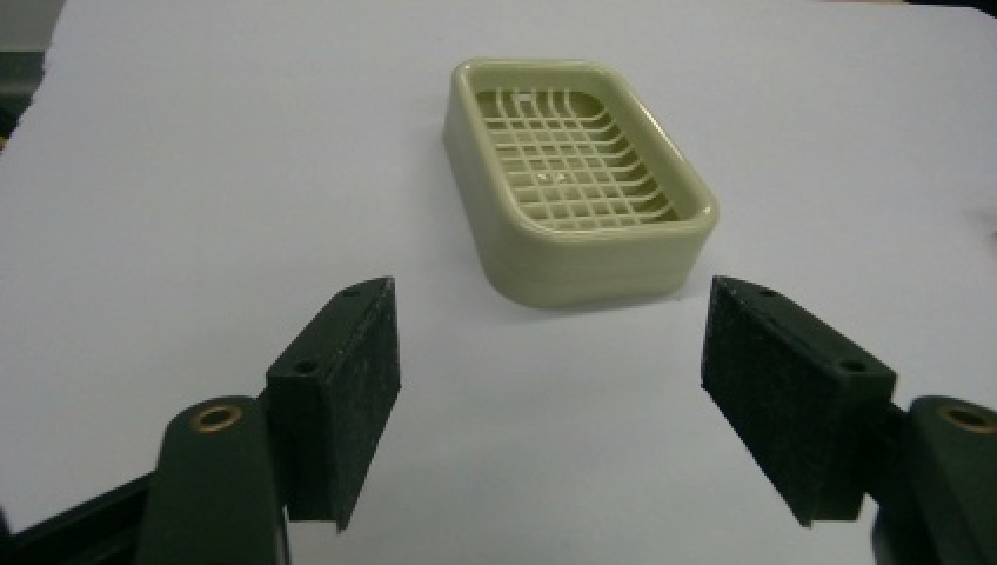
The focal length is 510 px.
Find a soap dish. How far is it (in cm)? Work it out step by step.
Location: (591, 205)
Opposite edges: (457, 182), (701, 182)
Apparent span = 701 − 457 = 244 px
Actual span ≈ 9.6 cm
Depth = focal length × actual span ÷ apparent span = 510 × 9.6 ÷ 244 = 20.1 cm
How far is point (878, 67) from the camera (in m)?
0.39
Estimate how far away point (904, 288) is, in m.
0.23
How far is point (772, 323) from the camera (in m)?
0.08
